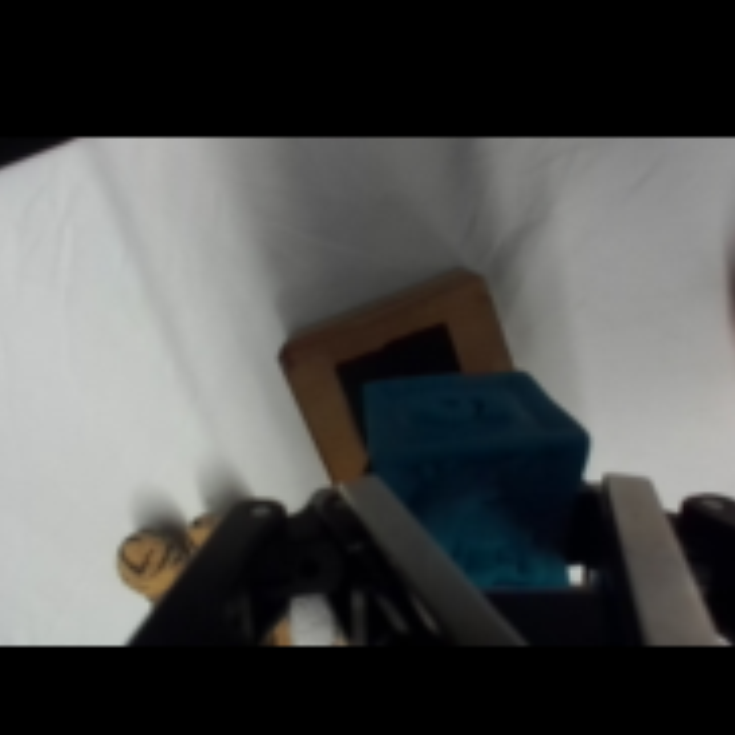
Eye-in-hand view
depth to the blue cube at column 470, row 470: 12.1 centimetres.
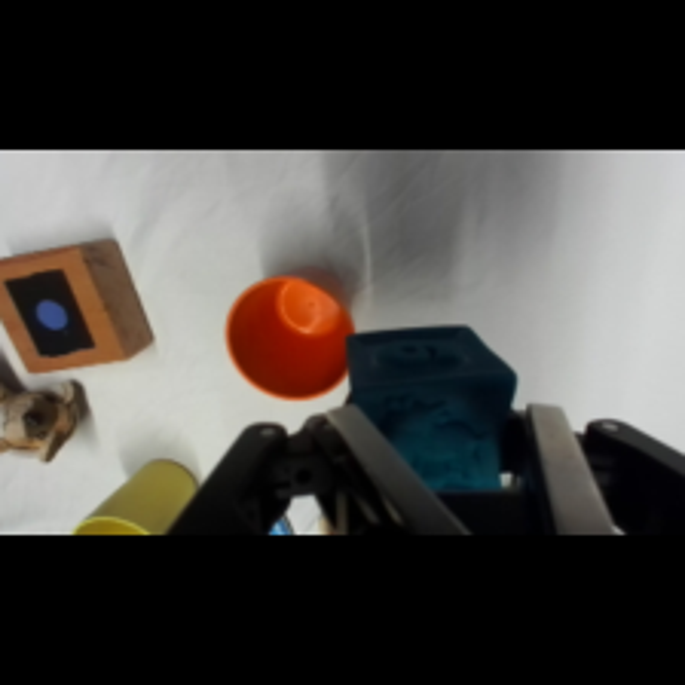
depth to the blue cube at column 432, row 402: 12.2 centimetres.
